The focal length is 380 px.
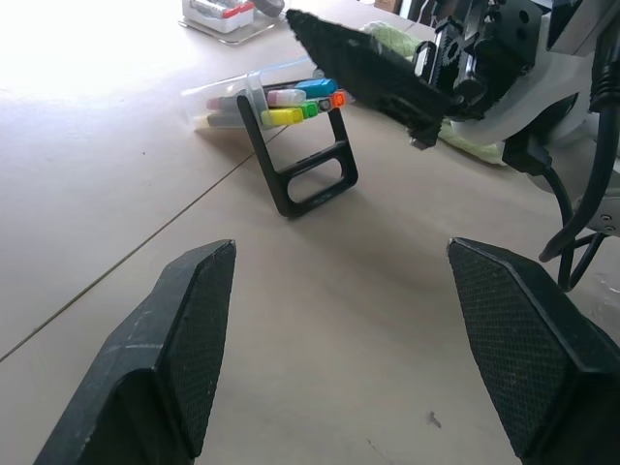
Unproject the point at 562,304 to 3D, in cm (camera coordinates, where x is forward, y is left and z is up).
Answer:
(6.6, -4.4, -1.2)

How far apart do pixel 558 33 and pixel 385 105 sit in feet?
0.237

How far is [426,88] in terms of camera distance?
0.173 m

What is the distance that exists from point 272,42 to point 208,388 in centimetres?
46.3

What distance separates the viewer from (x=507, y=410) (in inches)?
2.88

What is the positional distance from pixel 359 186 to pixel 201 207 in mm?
128

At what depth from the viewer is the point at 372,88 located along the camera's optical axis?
175 millimetres

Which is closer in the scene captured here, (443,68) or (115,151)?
(443,68)

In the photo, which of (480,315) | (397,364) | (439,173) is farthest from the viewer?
(439,173)

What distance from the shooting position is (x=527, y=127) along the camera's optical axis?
7.50 inches

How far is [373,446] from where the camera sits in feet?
0.622

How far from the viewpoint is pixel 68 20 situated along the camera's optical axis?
1.372 ft

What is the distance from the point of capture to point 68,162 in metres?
0.283

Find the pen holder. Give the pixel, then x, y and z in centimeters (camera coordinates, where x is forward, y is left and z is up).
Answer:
[290,145], at (33.3, 1.8, 7.8)

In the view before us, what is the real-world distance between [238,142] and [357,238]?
133 millimetres

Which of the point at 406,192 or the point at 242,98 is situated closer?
the point at 242,98

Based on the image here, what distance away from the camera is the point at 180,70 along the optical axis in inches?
15.28

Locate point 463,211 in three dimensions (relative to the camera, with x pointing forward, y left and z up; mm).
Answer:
(318, -127, 19)
